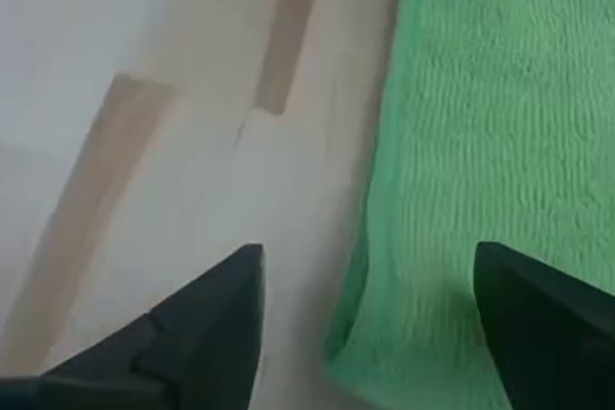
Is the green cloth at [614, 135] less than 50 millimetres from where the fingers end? no
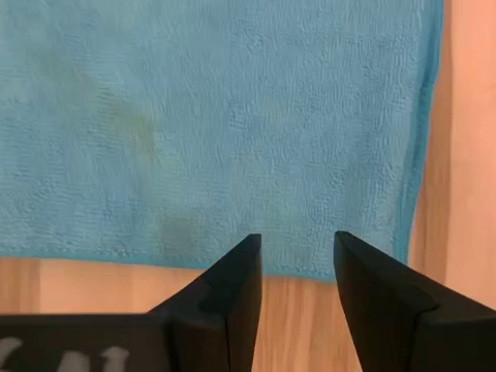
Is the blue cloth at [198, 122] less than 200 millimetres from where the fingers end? yes
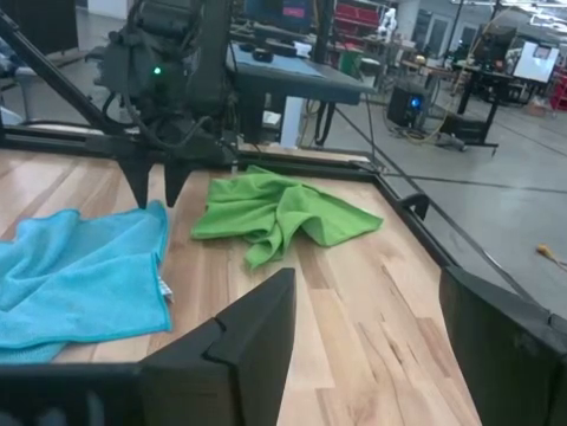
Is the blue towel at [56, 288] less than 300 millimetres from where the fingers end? no
